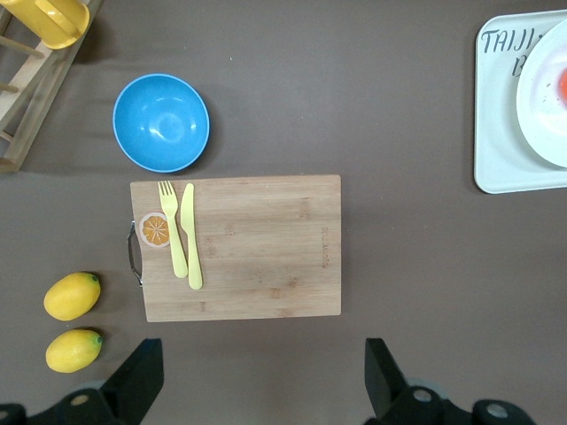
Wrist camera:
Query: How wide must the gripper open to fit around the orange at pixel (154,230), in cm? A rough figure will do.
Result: 5 centimeters
